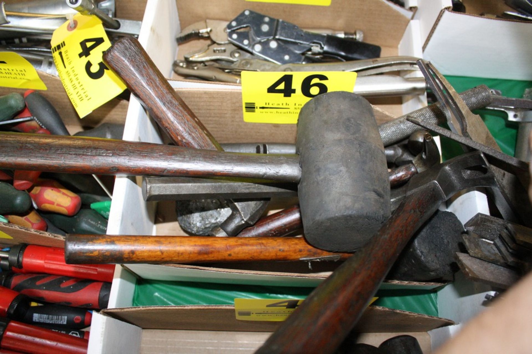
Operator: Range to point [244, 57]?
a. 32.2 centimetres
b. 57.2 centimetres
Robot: b. 57.2 centimetres
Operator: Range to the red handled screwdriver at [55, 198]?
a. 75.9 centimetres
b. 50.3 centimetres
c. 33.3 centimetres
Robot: b. 50.3 centimetres
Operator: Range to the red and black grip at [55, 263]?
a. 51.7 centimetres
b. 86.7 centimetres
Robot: a. 51.7 centimetres
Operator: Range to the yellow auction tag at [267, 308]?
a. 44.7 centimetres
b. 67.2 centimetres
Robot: a. 44.7 centimetres
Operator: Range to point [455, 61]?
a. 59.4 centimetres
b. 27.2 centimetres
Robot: a. 59.4 centimetres
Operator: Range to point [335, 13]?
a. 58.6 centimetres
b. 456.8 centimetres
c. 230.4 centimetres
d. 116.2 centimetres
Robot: a. 58.6 centimetres
